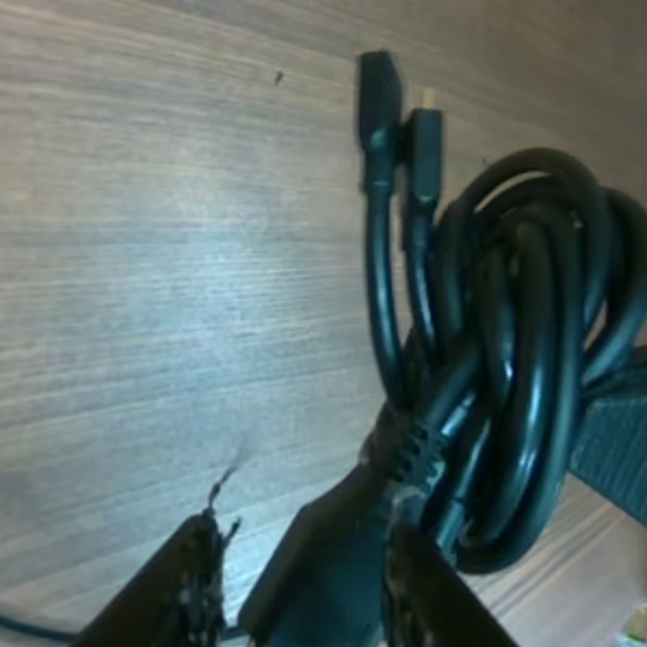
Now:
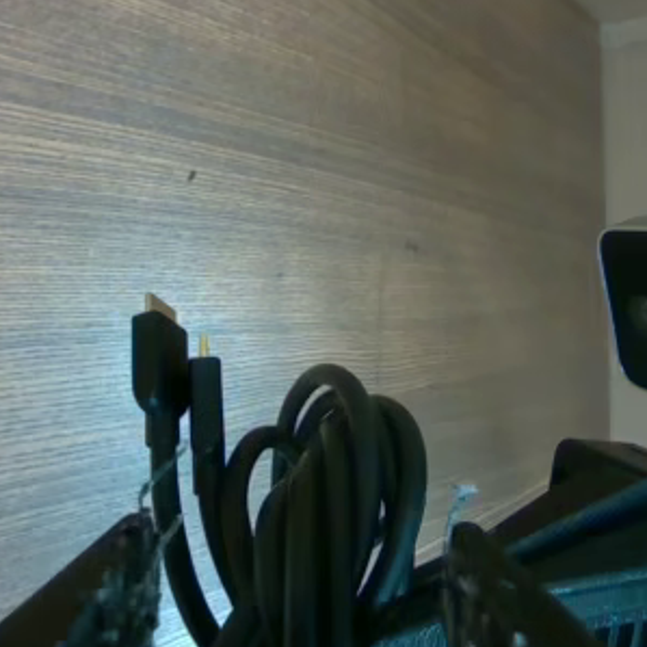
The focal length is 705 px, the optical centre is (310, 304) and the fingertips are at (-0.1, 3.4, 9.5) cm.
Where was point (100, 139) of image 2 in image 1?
[191, 34]
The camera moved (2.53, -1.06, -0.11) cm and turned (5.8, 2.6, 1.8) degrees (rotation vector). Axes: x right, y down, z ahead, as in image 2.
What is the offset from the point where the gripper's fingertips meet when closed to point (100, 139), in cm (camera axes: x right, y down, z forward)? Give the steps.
In image 1: (191, 34)
Lens distortion: small
With the camera's turn undone = (191, 34) rotated by (-5.8, -2.6, -1.8) degrees = (155, 115)
Parallax in x = 155 - 100 = 55 px
Pixels from centre = 155 - 310 = -155 px
Depth = (focal length * move right - pixels from centre * move ahead) / parallax = (705 * 2.53 - (-155) * (-0.11)) / 55 = (1783.65 - 17.05) / 55 = 1766.6 / 55 = 32.1 cm
Right of the camera = (x - centre x) * depth / focal length = (100 - 310) * 32.1 / 705 = -9.6 cm
Down from the camera = (y - centre y) * depth / focal length = (139 - 304) * 32.1 / 705 = -7.5 cm
From the fingertips = (right, down, depth) - fingertips = (-9.6, -7.5, 32.1) - (-0.1, 3.4, 9.5) = (-9.5, -10.9, 22.6) cm
Between the fingers? no
